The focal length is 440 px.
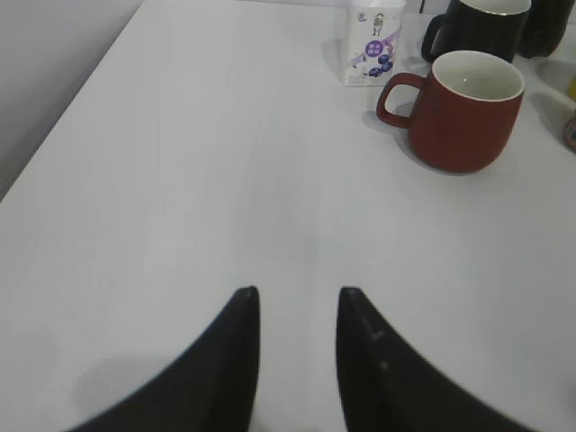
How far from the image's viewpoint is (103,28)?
22.98 inches

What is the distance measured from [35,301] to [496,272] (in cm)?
34.1

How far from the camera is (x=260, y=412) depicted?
0.27 meters

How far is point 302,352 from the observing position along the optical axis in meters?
0.30

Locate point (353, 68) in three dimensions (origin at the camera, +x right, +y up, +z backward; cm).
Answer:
(7.2, 14.6, -49.0)

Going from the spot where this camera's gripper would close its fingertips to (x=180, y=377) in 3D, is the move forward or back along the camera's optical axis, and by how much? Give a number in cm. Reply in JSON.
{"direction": "back", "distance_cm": 4.4}

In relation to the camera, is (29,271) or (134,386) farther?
(29,271)

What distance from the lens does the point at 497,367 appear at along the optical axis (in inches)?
11.61

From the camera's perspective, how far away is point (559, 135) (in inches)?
18.10

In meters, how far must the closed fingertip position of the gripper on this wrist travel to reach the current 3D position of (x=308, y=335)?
0.20

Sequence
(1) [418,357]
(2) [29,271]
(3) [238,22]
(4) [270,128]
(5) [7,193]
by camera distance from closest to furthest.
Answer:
(1) [418,357] → (2) [29,271] → (5) [7,193] → (4) [270,128] → (3) [238,22]

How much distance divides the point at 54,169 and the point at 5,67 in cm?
17.1

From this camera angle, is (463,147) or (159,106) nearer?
(463,147)

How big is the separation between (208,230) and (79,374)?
135 millimetres

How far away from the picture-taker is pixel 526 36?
0.55m

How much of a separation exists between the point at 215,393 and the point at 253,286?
0.26 metres

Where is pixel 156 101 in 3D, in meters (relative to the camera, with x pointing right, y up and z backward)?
(-0.142, 0.107, -0.478)

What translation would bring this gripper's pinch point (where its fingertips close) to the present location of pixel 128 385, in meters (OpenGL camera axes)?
(-0.103, -0.080, -0.160)

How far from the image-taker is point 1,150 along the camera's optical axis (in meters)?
0.51

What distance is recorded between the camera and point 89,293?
0.32 meters

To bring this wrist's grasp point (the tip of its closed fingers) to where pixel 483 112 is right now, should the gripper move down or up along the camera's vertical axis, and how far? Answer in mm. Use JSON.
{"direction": "up", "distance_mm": 108}

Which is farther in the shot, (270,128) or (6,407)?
(270,128)

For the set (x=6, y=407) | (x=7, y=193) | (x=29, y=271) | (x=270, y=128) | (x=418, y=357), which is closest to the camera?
(x=418, y=357)

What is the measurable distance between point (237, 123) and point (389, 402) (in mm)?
410

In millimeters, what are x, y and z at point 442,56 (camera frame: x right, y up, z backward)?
(137, 129, -397)

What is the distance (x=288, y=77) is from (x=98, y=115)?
0.21 m

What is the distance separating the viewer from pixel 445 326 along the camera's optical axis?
31.3 cm
